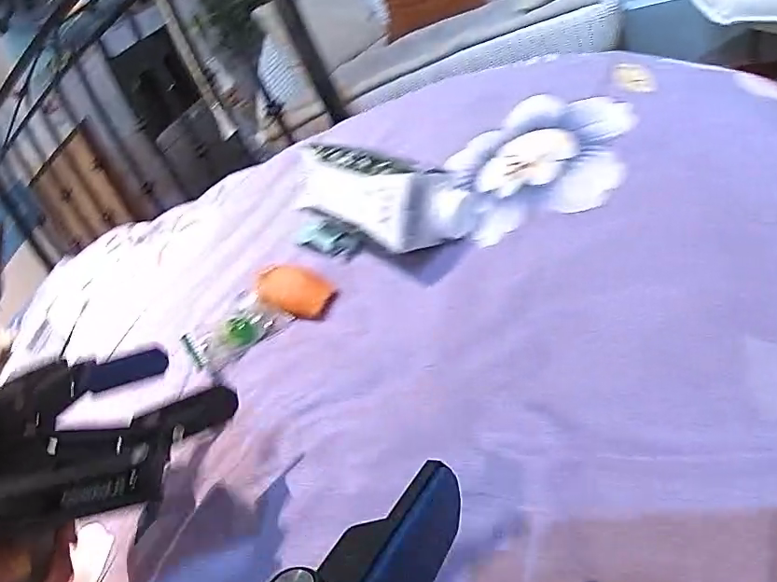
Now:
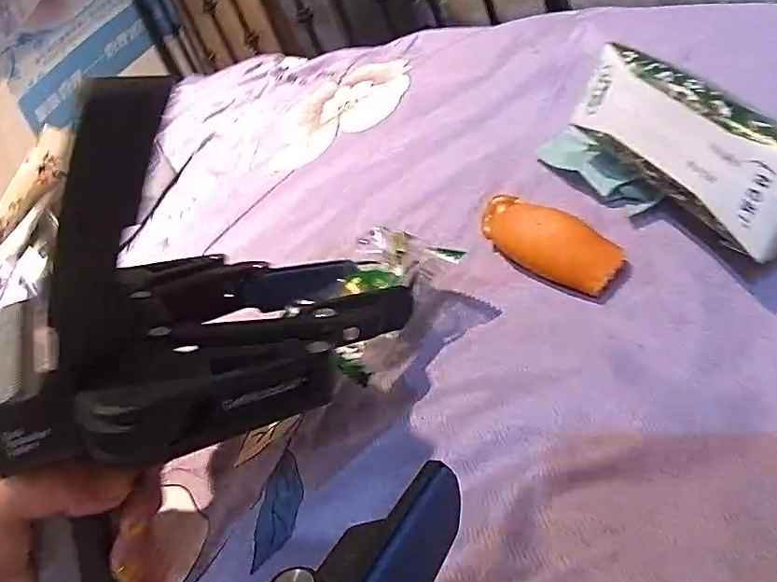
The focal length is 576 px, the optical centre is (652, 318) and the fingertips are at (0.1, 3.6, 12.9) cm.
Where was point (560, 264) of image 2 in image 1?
[292, 302]
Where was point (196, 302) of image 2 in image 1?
[51, 400]
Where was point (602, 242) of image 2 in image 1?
[321, 281]
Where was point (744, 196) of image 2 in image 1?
[380, 213]
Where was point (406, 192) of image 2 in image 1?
[216, 295]
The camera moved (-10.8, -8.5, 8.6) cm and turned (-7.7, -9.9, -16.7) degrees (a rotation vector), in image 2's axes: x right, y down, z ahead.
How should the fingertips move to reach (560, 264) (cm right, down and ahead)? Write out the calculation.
Match in image 1: (292, 302)
Lens distortion: too large to triangulate
Estimated depth ~ 24.5 cm
Right of the camera = (x - centre x) * depth / focal length = (560 - 652) * 24.5 / 576 = -3.9 cm
Down from the camera = (y - centre y) * depth / focal length = (264 - 318) * 24.5 / 576 = -2.3 cm
From the fingertips = (right, down, depth) - fingertips = (-3.9, -2.3, 24.5) - (0.1, 3.6, 12.9) = (-4.0, -5.9, 11.6) cm
If I closed now, would that point be between the fingertips? no
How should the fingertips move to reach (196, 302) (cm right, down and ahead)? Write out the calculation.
Match in image 1: (51, 400)
Lens distortion: too large to triangulate
Estimated depth ~ 17.7 cm
Right of the camera ~ -18.3 cm
Down from the camera ~ -0.6 cm
From the fingertips = (right, down, depth) - fingertips = (-18.3, -0.6, 17.7) - (0.1, 3.6, 12.9) = (-18.4, -4.2, 4.8) cm
If I closed now, would that point be between the fingertips? no
